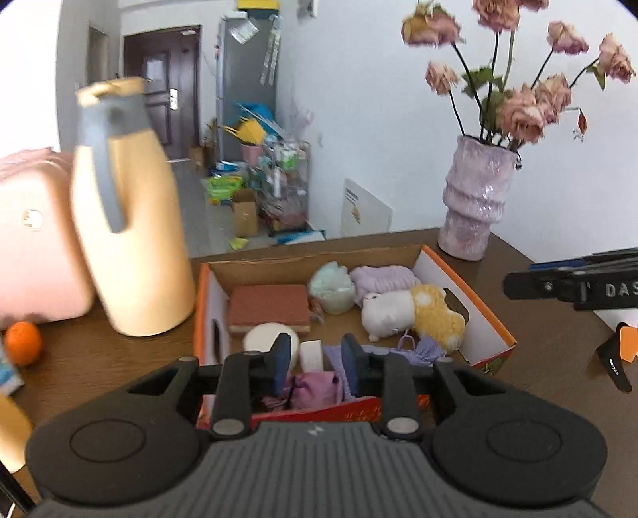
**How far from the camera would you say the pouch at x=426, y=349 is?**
318 mm

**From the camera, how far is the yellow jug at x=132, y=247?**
278 mm

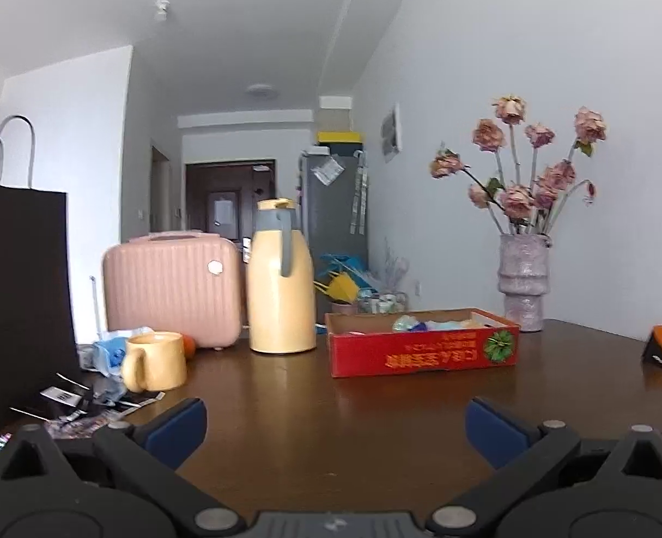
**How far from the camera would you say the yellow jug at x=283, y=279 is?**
797 mm

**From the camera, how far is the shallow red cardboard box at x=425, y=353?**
639 mm

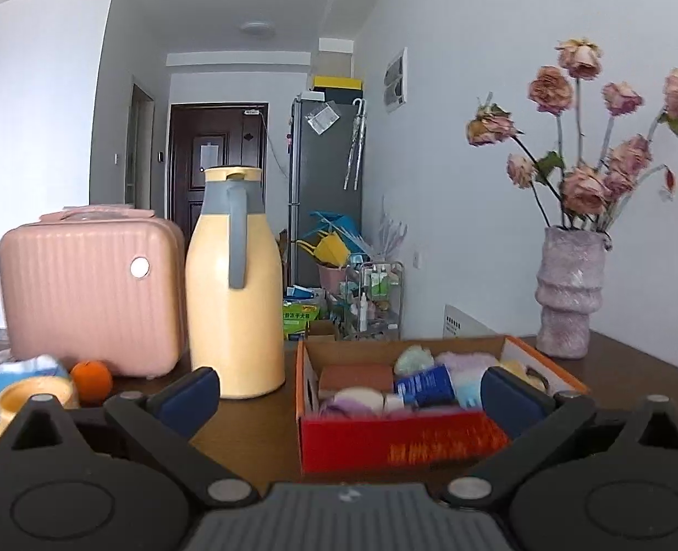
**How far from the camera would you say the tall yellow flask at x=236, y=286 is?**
502 mm

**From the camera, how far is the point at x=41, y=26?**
2005 mm

